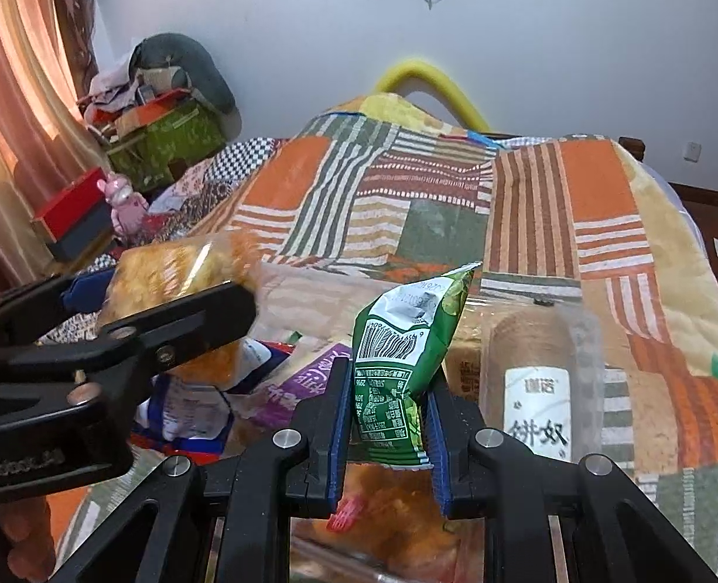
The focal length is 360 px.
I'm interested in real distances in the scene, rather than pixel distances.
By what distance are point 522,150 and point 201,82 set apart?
1.45m

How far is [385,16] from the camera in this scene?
106.7 cm

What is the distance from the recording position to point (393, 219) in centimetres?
47.0

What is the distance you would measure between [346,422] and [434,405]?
2.4cm

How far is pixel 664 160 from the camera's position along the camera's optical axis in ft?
3.49

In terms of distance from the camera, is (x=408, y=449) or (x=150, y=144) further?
(x=150, y=144)

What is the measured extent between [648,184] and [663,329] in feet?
0.76

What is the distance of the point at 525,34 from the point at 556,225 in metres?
1.04

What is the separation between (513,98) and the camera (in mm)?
1161

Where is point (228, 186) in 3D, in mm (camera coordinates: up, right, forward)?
(289, -365, 935)

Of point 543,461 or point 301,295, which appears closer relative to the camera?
point 543,461

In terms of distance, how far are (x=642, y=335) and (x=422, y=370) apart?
0.33 metres

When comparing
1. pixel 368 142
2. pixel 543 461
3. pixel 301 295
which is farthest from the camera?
pixel 368 142

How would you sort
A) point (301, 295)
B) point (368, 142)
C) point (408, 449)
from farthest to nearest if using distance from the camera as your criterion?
point (368, 142) → point (301, 295) → point (408, 449)

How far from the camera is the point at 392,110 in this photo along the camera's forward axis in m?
0.68

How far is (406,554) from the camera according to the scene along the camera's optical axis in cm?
11.5

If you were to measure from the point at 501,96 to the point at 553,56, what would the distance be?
276mm

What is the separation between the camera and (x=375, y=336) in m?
0.11

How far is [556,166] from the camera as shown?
48.1cm

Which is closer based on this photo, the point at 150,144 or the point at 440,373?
the point at 440,373

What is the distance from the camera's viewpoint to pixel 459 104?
4.031ft

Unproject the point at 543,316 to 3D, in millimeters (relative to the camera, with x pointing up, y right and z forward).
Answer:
(-10, 73, 131)

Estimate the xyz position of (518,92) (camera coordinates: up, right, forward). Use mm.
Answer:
(761, 597, 1137)
